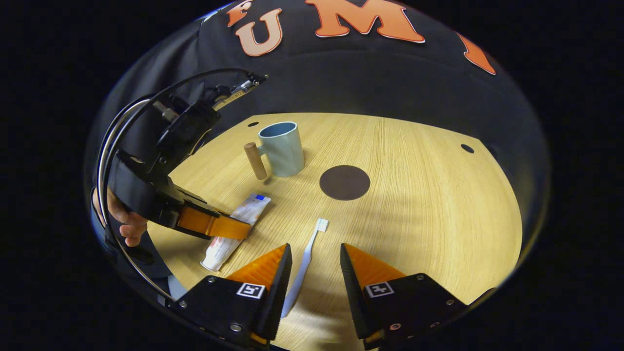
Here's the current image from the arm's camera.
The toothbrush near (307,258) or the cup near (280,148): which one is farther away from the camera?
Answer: the cup
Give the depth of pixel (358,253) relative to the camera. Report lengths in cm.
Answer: 11.7 centimeters
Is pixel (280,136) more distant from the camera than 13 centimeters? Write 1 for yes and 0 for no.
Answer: 1
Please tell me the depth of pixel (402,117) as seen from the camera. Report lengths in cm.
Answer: 49.4 centimeters
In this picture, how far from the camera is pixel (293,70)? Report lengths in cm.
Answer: 48.8 centimeters
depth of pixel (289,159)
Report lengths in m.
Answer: 0.302 meters
